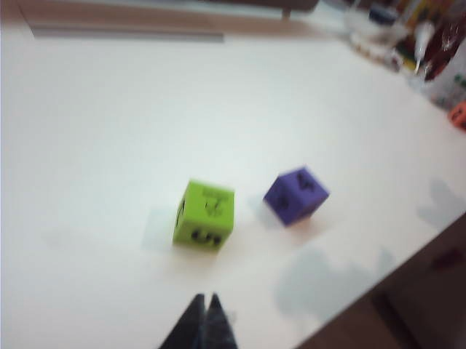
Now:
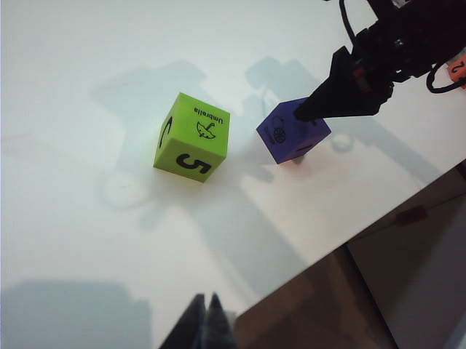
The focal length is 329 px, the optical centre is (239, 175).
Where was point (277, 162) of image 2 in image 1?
[285, 226]
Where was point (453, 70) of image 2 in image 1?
[453, 117]
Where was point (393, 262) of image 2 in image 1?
[438, 313]
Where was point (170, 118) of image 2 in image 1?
[183, 201]
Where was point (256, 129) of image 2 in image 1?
[262, 199]
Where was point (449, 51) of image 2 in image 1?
moved
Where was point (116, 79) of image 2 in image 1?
[140, 172]
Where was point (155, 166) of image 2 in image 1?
[174, 242]
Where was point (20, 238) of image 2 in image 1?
[66, 316]
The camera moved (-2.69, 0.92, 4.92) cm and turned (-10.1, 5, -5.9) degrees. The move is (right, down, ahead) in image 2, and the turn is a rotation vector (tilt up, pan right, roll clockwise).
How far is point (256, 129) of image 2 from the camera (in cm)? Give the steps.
Same point in image 1: (262, 199)
Lens distortion: small
Without the rotation = (262, 199) rotated by (10.1, -5, 5.9) degrees = (234, 142)
Disparity in x = 234 − 256 = -22 px
Pixels from centre = 234 − 239 = -5 px
Depth = (focal length × move right − pixels from centre × move ahead) ÷ disparity = (329 × (-2.69) − (-5) × 4.92) ÷ (-22) = (-885.01 − (-24.6)) ÷ (-22) = -860.41 ÷ (-22) = 39.1 cm
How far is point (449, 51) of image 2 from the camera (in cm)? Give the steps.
Same point in image 1: it moved, so can't triangulate
Estimated depth ≈ 26.6 cm
